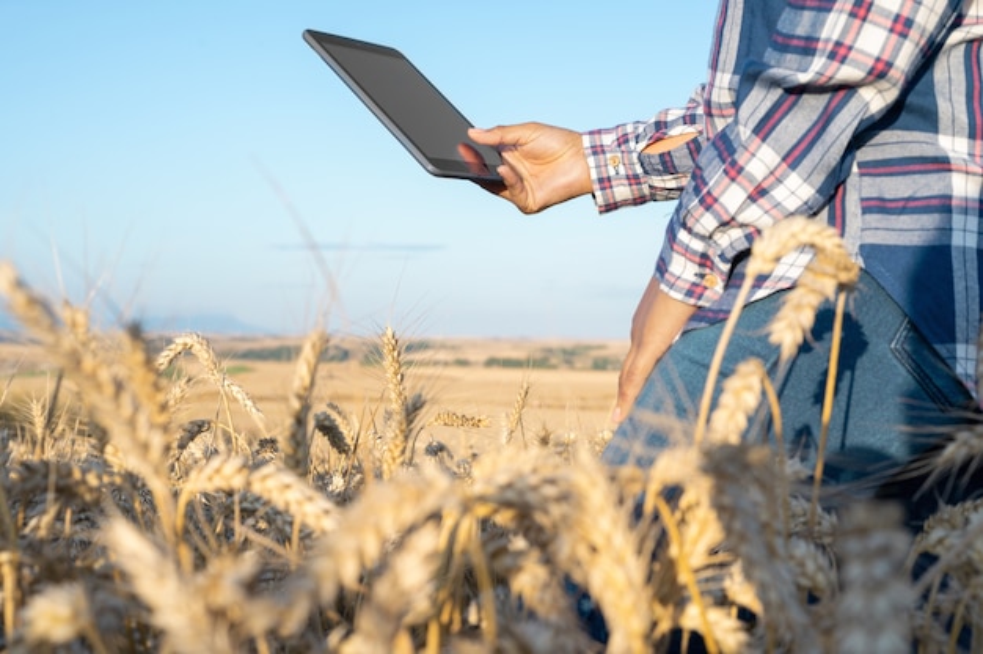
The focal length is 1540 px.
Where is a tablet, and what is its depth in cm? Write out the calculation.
Location: (409, 107)
Edge pixels: (306, 30), (498, 181)
Size in pixels = sqrt((498 - 306)^2 + (181 - 30)^2) = 244 px
Actual size ≈ 25.7 cm
Distance = focal length * actual size / size in pixels = 1540 * 25.7 / 244 = 162.2 cm
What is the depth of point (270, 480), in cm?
88.7
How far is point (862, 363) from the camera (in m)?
1.178
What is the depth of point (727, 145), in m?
1.218
